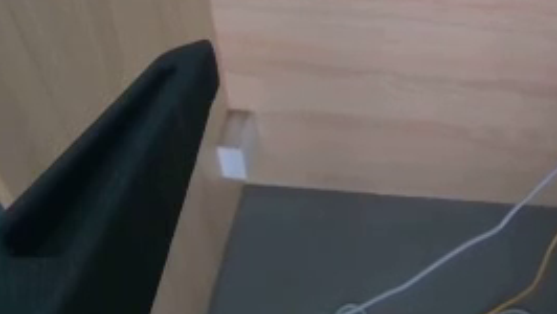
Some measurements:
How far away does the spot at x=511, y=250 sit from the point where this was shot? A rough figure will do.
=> 1.24 metres
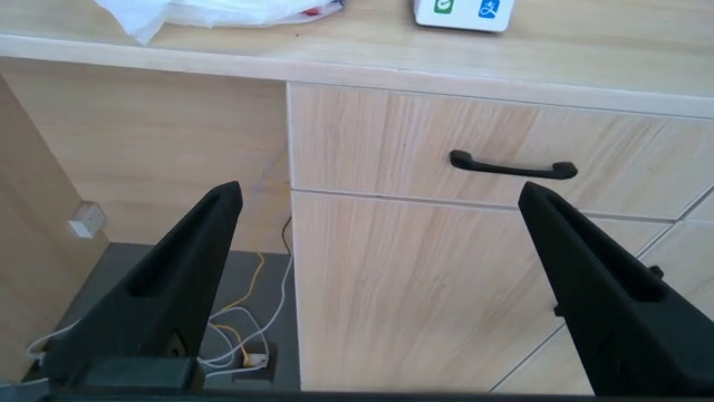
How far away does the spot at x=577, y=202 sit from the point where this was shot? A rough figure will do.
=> 0.41 metres
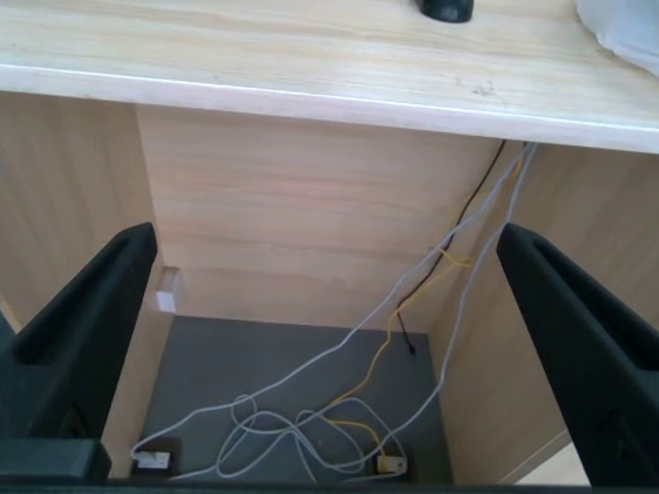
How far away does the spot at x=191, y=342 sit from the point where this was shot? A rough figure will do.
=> 1.26 metres
